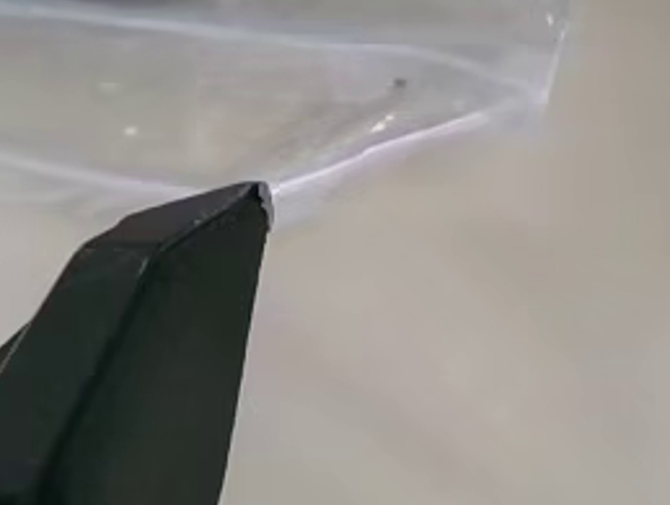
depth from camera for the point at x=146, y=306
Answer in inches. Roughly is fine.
3 inches from the camera.
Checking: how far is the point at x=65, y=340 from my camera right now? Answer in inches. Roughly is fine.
It's 3 inches away.
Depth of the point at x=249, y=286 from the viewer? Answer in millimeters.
Approximately 102 millimeters.
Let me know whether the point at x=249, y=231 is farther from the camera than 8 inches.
No
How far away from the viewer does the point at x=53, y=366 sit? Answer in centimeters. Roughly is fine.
The depth is 7 centimeters.
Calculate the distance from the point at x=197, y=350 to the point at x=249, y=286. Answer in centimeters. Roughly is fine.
~2 centimeters
